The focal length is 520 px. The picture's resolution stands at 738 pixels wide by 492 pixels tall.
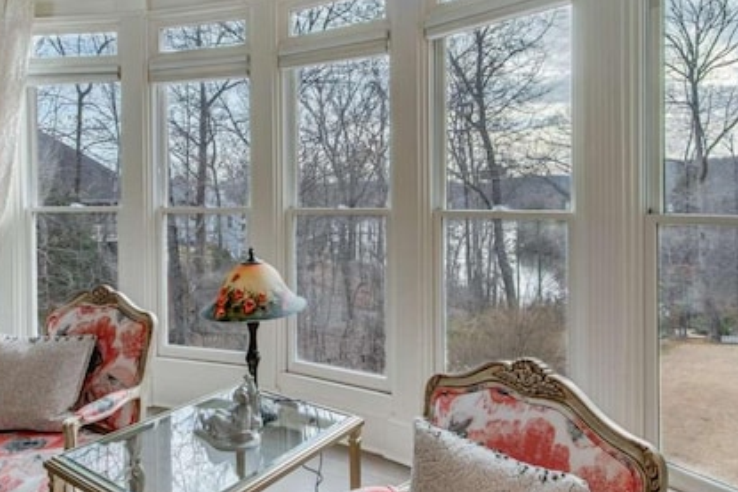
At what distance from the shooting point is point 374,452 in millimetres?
2746

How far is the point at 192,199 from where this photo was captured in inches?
124

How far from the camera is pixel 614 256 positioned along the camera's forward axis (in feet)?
6.41

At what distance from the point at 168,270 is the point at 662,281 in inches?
105

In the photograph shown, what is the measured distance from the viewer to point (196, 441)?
174cm

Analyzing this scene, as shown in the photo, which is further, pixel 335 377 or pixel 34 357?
pixel 335 377

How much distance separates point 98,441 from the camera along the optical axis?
1698mm

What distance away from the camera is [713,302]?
72.0 inches

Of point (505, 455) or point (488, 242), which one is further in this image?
point (488, 242)

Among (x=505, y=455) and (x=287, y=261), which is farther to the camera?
(x=287, y=261)

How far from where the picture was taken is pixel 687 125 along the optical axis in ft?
6.02

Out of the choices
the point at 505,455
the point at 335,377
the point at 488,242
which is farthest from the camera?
the point at 335,377

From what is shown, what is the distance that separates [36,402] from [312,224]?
59.0 inches

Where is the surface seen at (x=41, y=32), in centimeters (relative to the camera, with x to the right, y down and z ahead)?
(-215, -140, 321)

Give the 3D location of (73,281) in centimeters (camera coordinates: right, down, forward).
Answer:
(-198, 23, 343)

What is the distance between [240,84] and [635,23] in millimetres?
2062

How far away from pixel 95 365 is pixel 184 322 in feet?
3.77

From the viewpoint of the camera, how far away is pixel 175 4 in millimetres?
3007

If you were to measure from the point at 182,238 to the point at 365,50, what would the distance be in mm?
1616

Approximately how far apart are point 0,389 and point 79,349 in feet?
0.98

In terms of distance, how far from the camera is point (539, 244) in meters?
2.24

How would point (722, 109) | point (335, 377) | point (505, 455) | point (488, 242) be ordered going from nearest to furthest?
point (505, 455) < point (722, 109) < point (488, 242) < point (335, 377)

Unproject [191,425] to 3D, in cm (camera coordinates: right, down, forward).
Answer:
(-62, 62, 186)
